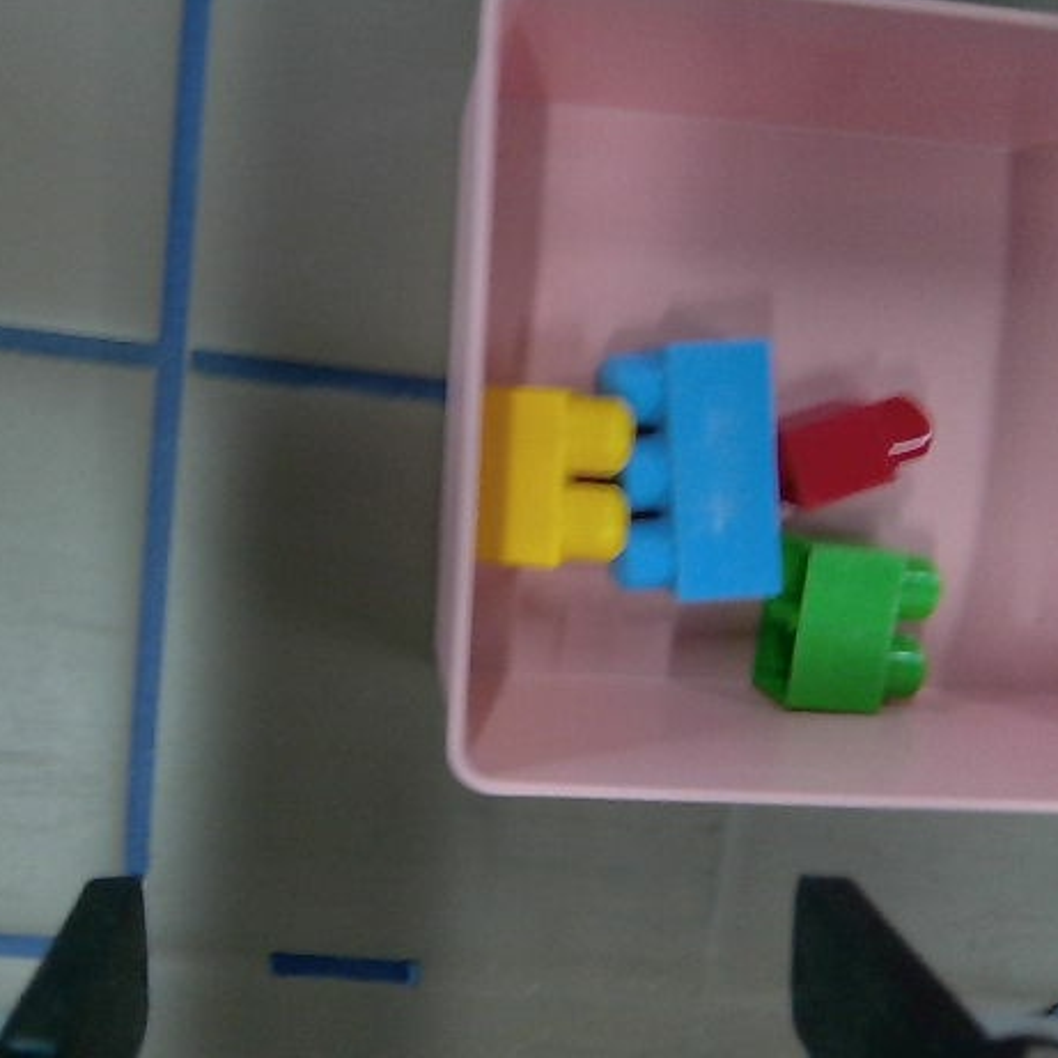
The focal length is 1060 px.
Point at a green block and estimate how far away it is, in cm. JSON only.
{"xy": [834, 655], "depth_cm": 40.0}
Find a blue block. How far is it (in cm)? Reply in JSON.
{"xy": [701, 483], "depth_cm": 39.2}
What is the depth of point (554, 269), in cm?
41.3
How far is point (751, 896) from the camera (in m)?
0.461
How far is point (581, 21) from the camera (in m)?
0.330
